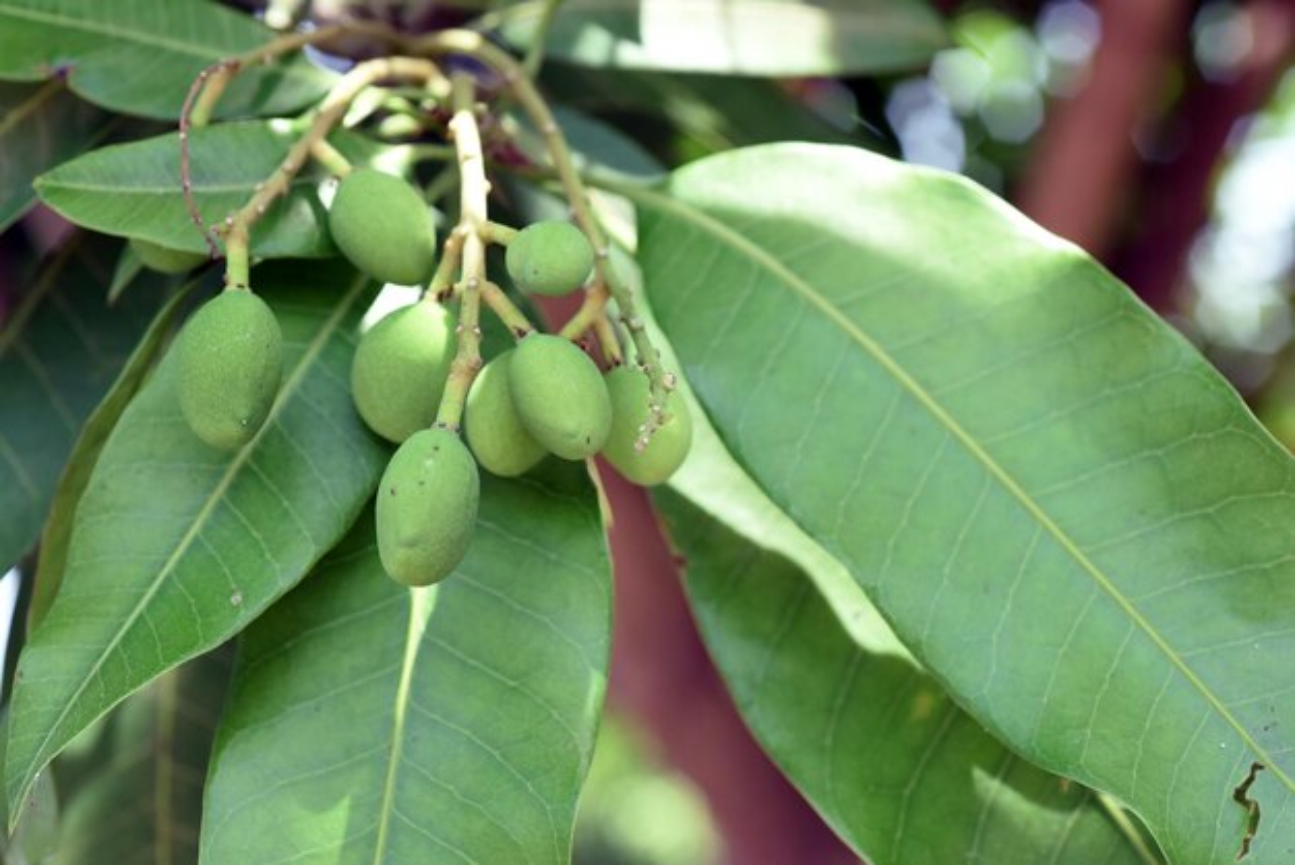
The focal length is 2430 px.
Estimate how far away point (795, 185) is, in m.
0.640
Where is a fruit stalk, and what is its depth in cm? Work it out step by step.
Location: (578, 207)
Edges: (474, 34), (660, 423)
Size in pixels = √((660 - 474)² + (423 - 34)²) = 431 px
Physical size ≈ 10.9 cm
Distance = focal length · physical size / size in pixels = 2430 · 10.9 / 431 = 61.5 cm
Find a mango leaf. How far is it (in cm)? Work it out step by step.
Location: (216, 187)
Edges: (38, 187), (373, 154)
Size in pixels = √((373 - 38)² + (187 - 154)²) = 337 px
Physical size ≈ 8.1 cm
Distance = focal length · physical size / size in pixels = 2430 · 8.1 / 337 = 58.4 cm
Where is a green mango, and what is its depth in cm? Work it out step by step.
Location: (230, 369)
Edges: (220, 448), (241, 288)
Size in pixels = √((241 - 220)² + (448 - 288)²) = 161 px
Physical size ≈ 3.6 cm
Distance = focal length · physical size / size in pixels = 2430 · 3.6 / 161 = 54.3 cm
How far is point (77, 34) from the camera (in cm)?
65.6
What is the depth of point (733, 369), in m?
0.613
